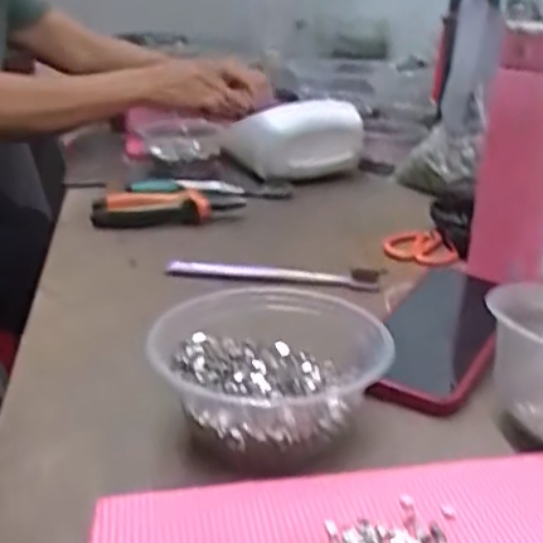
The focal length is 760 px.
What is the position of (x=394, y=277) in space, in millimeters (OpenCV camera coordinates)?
(110, 6, 670)

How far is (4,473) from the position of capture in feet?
1.357

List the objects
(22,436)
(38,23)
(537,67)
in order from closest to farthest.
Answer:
(22,436), (537,67), (38,23)

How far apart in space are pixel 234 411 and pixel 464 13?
635 mm

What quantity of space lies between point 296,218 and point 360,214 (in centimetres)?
9.6

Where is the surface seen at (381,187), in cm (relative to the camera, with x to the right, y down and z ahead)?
(13.7, -10.6, 94.7)

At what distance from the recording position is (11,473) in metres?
0.416

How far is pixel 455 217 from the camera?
2.681 feet

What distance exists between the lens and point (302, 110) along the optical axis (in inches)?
36.35

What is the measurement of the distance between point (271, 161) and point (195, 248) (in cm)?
20.6

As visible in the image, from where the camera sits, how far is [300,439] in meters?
0.406

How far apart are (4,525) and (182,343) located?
0.134 metres

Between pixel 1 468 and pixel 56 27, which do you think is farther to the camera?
pixel 56 27

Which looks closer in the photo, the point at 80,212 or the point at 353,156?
the point at 80,212

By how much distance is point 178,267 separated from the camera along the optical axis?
664 millimetres

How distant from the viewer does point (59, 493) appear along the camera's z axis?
0.401 metres

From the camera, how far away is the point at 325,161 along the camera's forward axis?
960 millimetres

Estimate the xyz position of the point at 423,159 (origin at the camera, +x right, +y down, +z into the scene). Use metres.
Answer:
(0.183, -0.135, 0.907)

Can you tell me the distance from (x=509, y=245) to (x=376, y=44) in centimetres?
125.0

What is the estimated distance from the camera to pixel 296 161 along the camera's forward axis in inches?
37.12

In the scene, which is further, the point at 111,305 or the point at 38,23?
the point at 38,23

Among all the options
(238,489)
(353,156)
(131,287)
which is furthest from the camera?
(353,156)

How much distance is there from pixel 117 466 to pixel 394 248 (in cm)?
39.7
